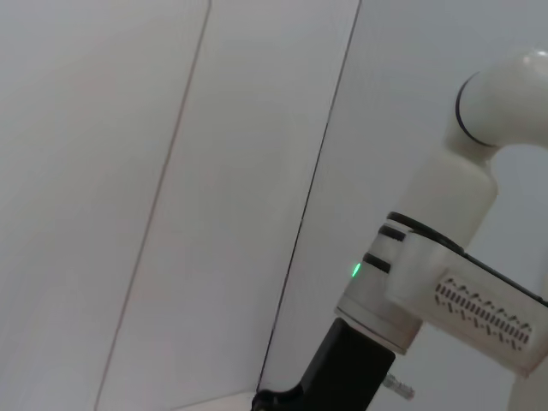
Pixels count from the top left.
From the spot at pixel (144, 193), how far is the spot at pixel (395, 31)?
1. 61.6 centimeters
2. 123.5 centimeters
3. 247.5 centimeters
1

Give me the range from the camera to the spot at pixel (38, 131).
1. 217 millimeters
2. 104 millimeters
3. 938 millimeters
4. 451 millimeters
4

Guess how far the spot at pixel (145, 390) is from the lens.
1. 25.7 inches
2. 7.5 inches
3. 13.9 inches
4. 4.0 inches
1

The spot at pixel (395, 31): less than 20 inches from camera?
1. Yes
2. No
2

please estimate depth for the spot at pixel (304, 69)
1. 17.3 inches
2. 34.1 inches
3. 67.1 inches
2

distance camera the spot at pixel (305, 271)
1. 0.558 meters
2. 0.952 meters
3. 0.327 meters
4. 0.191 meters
2

